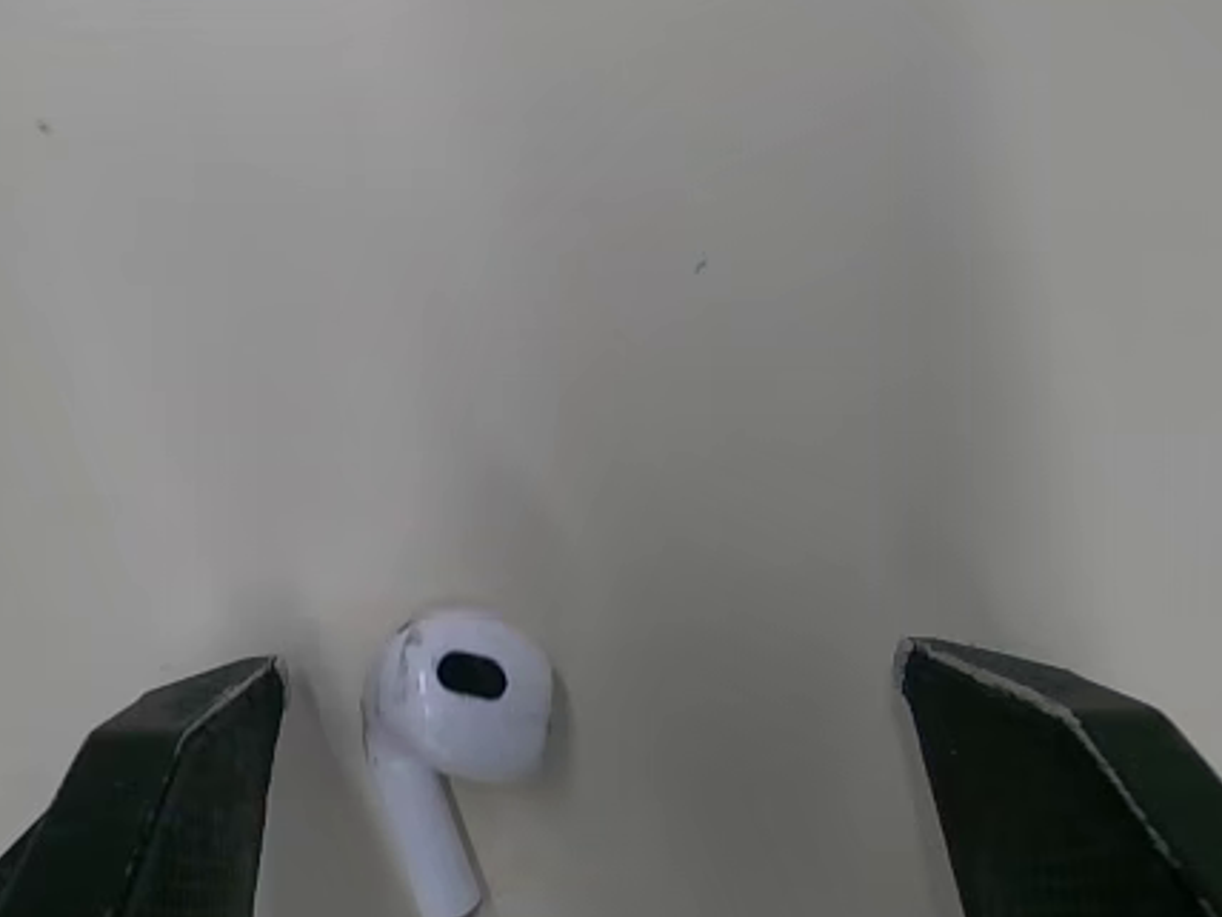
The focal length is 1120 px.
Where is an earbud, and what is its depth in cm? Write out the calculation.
Position in the image: (461, 687)
Edge pixels: (398, 852), (496, 620)
Size in the image = √((496 - 398)² + (852 - 620)²) = 252 px
Real size ≈ 2.3 cm
Depth = focal length × real size / size in the image = 1120 × 2.3 / 252 = 10.2 cm
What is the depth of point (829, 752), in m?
0.11
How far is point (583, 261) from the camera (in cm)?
10.0
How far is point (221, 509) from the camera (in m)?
0.10
